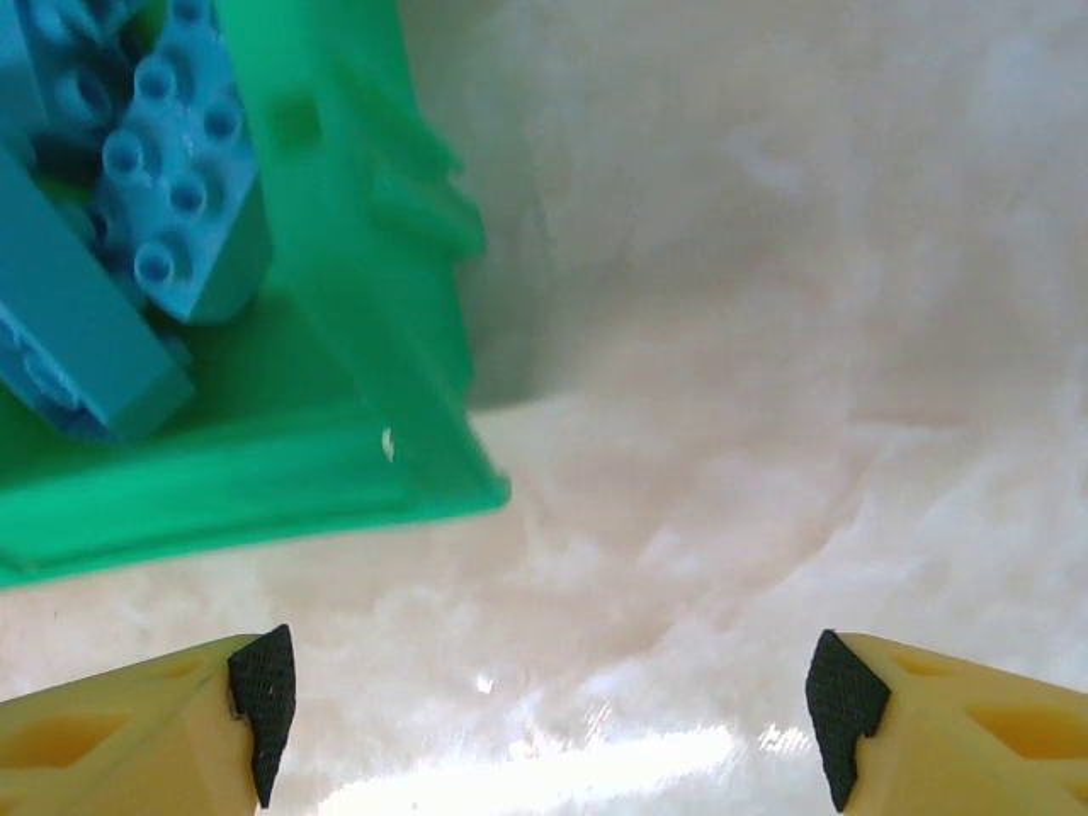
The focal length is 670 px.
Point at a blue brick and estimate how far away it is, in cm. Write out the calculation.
Pixel: (179, 203)
Edge pixels: (151, 54), (198, 324)
Apparent size = sqrt((198 - 151)^2 + (324 - 54)^2) = 274 px
True size ≈ 5.4 cm
Depth = focal length * true size / apparent size = 670 * 5.4 / 274 = 13.2 cm
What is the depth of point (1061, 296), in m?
0.131
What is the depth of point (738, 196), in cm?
14.0
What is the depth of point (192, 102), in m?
0.134
